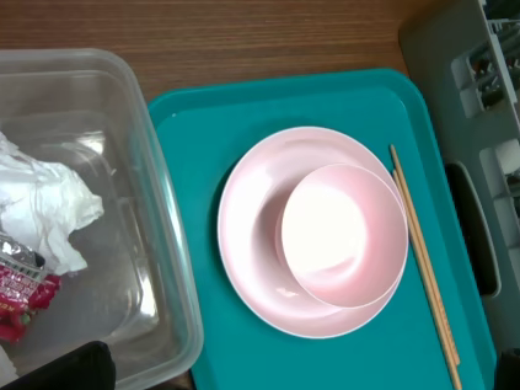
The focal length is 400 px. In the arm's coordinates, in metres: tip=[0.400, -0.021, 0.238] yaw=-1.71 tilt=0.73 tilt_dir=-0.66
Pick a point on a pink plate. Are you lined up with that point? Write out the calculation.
Pink plate: at (306, 148)
Going straight down, the gripper lands at: (199, 317)
Offset right in the picture ≈ 0.103 m
Offset up in the picture ≈ 0.143 m
Picture right, in the arm's axes = (cos(yaw), sin(yaw)) = (cos(-1.71), sin(-1.71)) = (-0.139, -0.990)
Picture up, in the arm's axes = (-sin(yaw), cos(yaw)) = (0.990, -0.139)
Move = offset right × picture right + offset up × picture up = 0.103 × (-0.139, -0.990) + 0.143 × (0.990, -0.139) = (0.127, -0.122) m
Goal = tip + move = (0.400, -0.021) + (0.127, -0.122) = (0.527, -0.143) m
Length of the move = √(0.127² + (-0.122)²) = 0.176 m
Lined up (within 0.02 m)? 0.176 ≥ 0.02, so no
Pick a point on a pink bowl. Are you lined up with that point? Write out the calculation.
Pink bowl: at (344, 229)
Going straight down, the gripper lands at: (199, 317)
Offset right in the picture ≈ 0.147 m
Offset up in the picture ≈ 0.072 m
Picture right, in the arm's axes = (cos(yaw), sin(yaw)) = (cos(-1.71), sin(-1.71)) = (-0.139, -0.990)
Picture up, in the arm's axes = (-sin(yaw), cos(yaw)) = (0.990, -0.139)
Move = offset right × picture right + offset up × picture up = 0.147 × (-0.139, -0.990) + 0.072 × (0.990, -0.139) = (0.051, -0.156) m
Goal = tip + move = (0.400, -0.021) + (0.051, -0.156) = (0.451, -0.177) m
Length of the move = √(0.051² + (-0.156)²) = 0.164 m
Lined up (within 0.02 m)? 0.164 ≥ 0.02, so no
